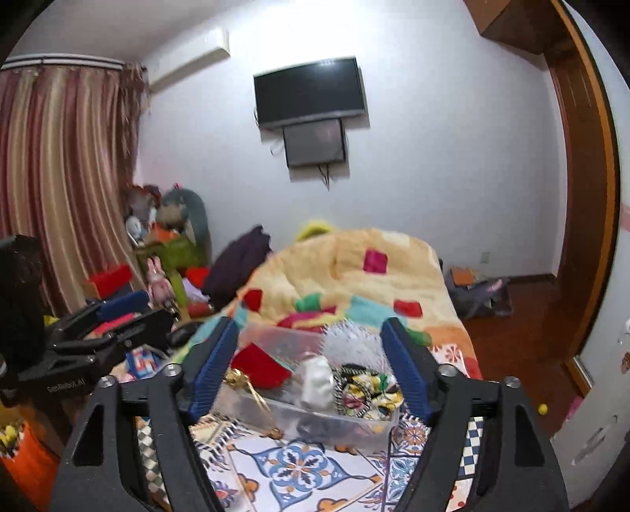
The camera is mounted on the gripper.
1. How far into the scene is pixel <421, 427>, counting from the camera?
25cm.
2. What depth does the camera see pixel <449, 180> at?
140cm.
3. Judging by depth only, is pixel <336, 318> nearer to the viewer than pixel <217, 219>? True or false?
True.
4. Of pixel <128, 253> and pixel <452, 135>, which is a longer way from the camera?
Pixel <128, 253>.
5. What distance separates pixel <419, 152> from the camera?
138cm.
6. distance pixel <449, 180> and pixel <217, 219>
180cm.
